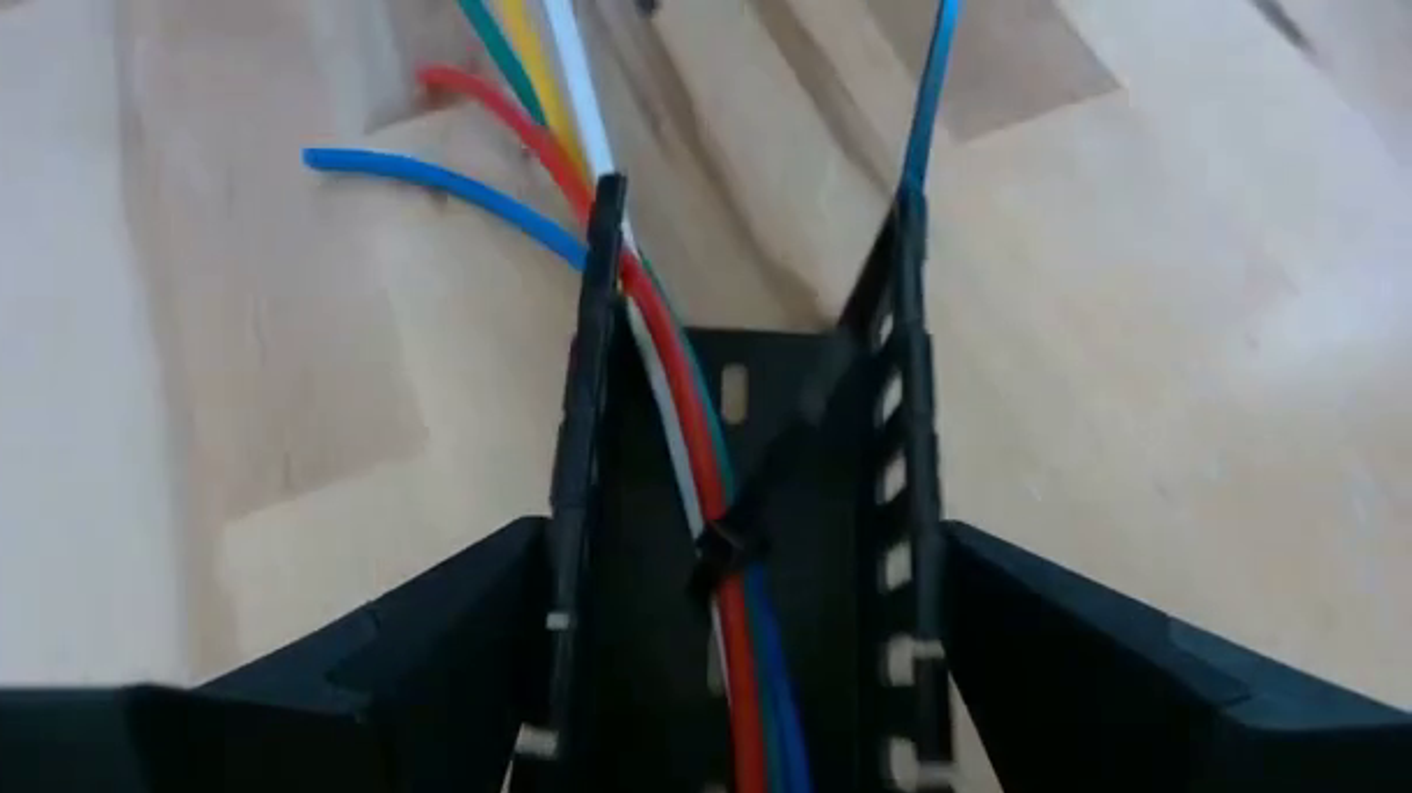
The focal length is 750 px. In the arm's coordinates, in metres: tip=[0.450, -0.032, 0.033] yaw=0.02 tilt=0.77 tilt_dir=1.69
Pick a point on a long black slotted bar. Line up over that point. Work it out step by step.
Long black slotted bar: pixel (652, 673)
Going straight down, the gripper lands at: (748, 586)
Offset right in the picture ≈ -0.017 m
Offset up in the picture ≈ -0.015 m
Picture right, in the arm's axes = (cos(yaw), sin(yaw)) = (cos(0.02), sin(0.02)) = (1.000, 0.020)
Picture up, in the arm's axes = (-sin(yaw), cos(yaw)) = (-0.020, 1.000)
Move = offset right * picture right + offset up * picture up = -0.017 * (1.000, 0.020) + (-0.015) * (-0.020, 1.000) = (-0.017, -0.015) m
Target = tip + move = (0.450, -0.032) + (-0.017, -0.015) = (0.433, -0.047) m
Length of the move = sqrt((-0.017)^2 + (-0.015)^2) = 0.023 m
Lined up before moving (within 0.02 m)? 0.023 >= 0.02, so no
